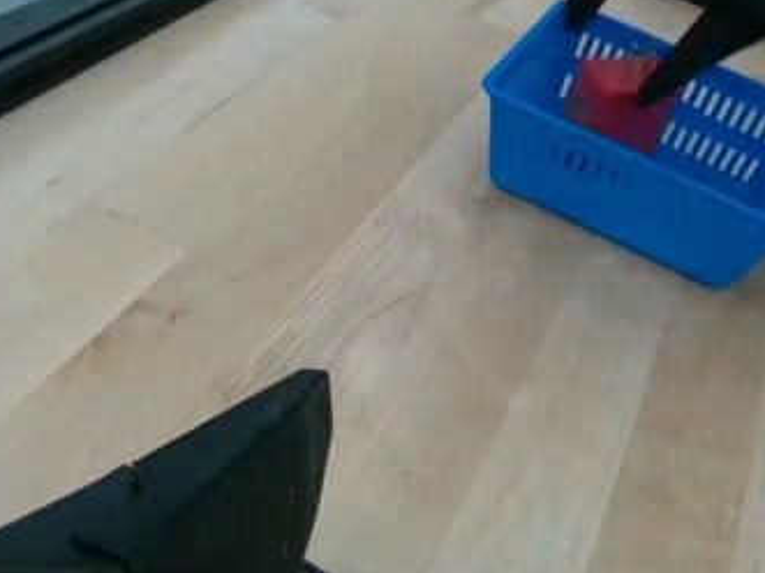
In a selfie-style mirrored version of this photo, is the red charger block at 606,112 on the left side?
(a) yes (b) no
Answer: (a)
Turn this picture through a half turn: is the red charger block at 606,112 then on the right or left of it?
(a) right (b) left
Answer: (b)
